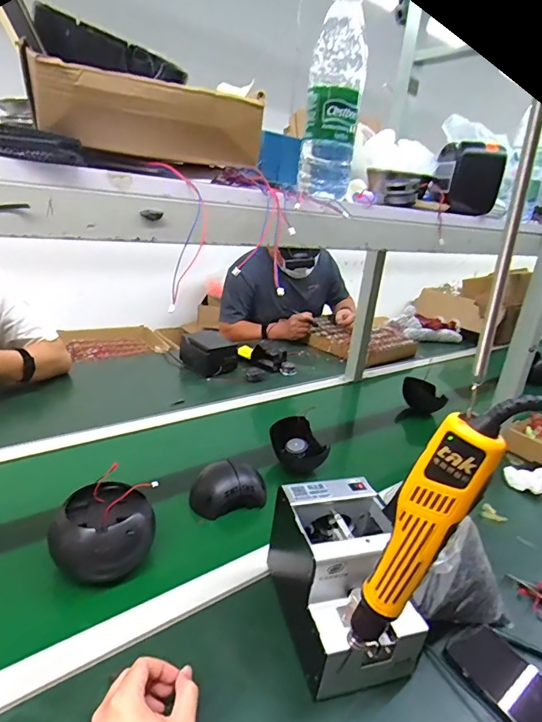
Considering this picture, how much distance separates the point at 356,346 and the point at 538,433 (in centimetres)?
54.1

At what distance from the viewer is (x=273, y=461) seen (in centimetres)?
86.1

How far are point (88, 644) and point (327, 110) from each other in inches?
26.61

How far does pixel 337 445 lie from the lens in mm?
1255

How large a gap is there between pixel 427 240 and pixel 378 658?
1.776 ft

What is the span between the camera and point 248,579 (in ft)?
1.939

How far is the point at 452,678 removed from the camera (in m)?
0.497

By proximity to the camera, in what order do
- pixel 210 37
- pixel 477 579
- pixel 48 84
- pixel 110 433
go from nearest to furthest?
pixel 48 84
pixel 477 579
pixel 110 433
pixel 210 37

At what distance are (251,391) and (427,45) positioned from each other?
0.980 m

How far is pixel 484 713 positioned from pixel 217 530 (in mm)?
409

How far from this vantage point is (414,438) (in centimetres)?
116.6

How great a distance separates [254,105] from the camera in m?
0.413

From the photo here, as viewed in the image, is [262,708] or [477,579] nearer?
[262,708]

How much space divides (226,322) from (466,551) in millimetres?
1276

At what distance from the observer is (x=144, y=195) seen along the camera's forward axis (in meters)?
0.380

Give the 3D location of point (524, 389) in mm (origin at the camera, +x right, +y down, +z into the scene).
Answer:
(891, 101, 1522)

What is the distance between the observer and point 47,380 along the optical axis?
1074mm

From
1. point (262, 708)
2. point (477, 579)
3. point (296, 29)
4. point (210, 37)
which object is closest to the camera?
point (262, 708)

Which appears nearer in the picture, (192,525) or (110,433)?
(192,525)

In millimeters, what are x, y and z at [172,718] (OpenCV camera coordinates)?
(-87, 317, 383)

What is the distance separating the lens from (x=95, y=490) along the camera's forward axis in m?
0.604

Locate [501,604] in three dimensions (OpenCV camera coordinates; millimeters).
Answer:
(313, 331, 586)

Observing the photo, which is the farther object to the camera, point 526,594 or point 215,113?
point 526,594
